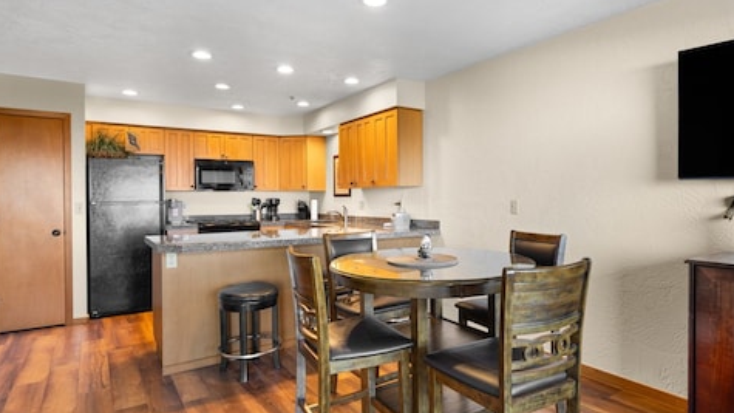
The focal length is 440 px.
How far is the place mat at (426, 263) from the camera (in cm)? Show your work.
Edges: (387, 263), (458, 261)
Actual span ≈ 35.9 cm
Span in pixels = √((458 − 387)² + (263 − 261)²) = 71 px
Depth = focal length × actual span / span in pixels = 440 × 35.9 / 71 = 222.5 cm
